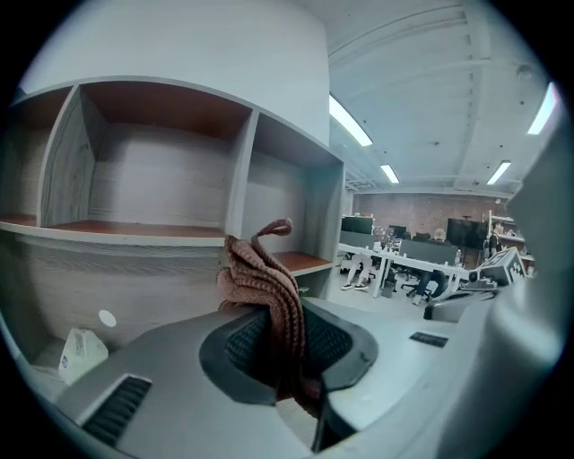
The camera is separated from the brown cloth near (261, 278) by 4 inches.
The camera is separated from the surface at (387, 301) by 71 inches.
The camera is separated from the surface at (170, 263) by 9 inches.
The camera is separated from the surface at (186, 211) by 10 inches.
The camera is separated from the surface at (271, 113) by 8 inches.
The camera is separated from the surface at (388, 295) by 77 inches.
